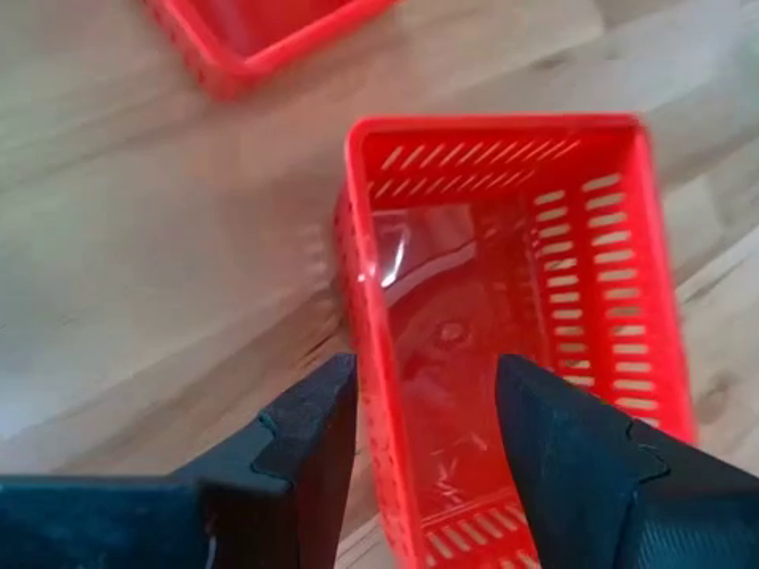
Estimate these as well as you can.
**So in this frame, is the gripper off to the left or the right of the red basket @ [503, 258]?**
left

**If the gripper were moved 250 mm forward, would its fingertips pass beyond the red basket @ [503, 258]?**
yep

